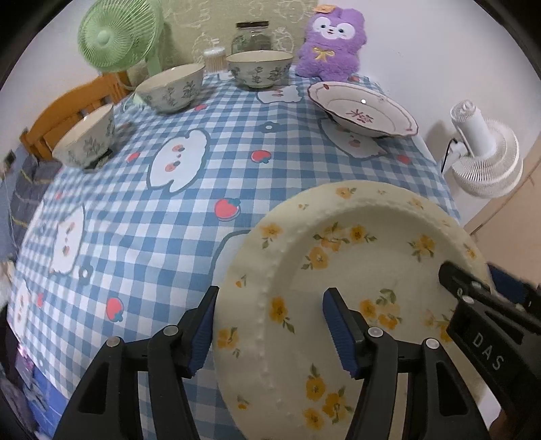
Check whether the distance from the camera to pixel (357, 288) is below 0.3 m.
yes
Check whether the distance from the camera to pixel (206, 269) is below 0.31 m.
yes
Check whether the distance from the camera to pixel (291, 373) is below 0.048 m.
no
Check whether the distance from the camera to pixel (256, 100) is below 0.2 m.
no
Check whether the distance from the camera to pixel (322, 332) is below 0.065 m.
no
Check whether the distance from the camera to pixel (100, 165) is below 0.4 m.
yes
